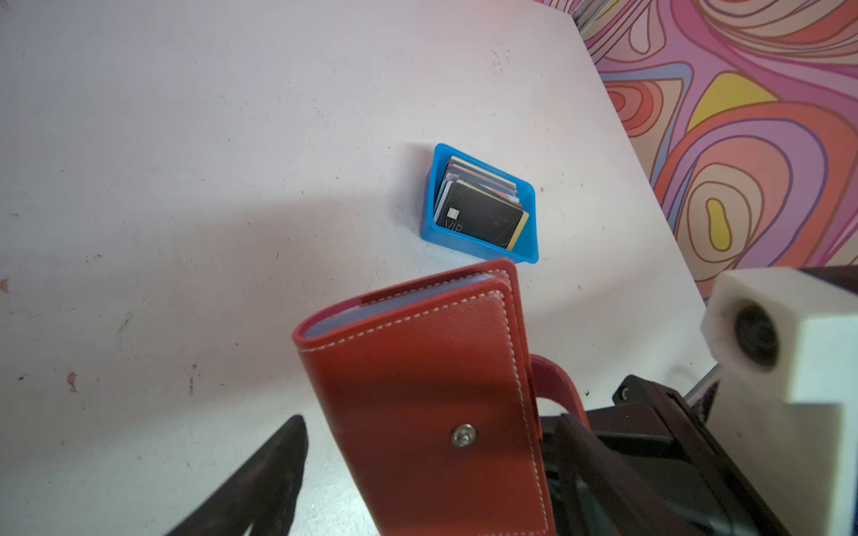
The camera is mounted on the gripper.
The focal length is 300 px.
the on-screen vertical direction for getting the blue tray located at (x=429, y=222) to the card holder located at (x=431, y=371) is down
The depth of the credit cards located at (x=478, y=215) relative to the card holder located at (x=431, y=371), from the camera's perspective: farther.
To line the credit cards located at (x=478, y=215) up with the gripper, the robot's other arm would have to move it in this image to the left.
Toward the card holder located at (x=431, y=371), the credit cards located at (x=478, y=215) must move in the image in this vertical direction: down.
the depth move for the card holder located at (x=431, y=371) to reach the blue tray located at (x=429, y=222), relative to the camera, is farther
